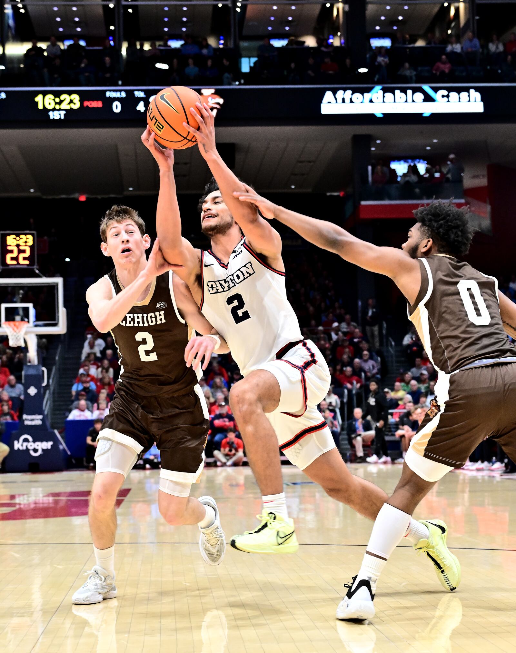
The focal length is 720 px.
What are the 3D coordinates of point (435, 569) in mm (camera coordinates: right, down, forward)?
(1123, 1537, 4535)

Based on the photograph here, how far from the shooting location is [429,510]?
7.84m

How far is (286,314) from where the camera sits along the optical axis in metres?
4.60

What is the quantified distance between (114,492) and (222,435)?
10661mm

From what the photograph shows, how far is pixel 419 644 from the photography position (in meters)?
3.34

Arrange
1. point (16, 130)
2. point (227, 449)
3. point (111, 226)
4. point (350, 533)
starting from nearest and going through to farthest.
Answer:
point (111, 226), point (350, 533), point (227, 449), point (16, 130)

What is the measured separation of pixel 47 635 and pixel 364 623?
162 centimetres

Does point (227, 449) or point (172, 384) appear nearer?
point (172, 384)

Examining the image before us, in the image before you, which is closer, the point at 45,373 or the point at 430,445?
the point at 430,445

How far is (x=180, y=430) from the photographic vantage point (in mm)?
4562

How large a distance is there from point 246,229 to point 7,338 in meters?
16.7

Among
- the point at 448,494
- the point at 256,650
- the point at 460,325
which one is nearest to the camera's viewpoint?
the point at 256,650

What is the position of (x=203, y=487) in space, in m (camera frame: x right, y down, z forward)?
(-0.79, 2.35, 10.48)

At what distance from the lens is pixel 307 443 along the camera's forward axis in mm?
4449

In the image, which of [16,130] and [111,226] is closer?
[111,226]

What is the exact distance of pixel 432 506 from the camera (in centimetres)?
821

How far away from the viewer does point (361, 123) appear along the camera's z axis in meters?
21.8

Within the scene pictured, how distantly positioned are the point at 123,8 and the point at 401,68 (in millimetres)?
9606

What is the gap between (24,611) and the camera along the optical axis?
406 centimetres

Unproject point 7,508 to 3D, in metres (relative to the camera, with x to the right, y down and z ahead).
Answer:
(-3.11, 2.25, 8.91)

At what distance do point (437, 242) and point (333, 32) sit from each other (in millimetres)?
22474

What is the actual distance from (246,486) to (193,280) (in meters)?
6.79

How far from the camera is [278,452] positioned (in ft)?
13.6
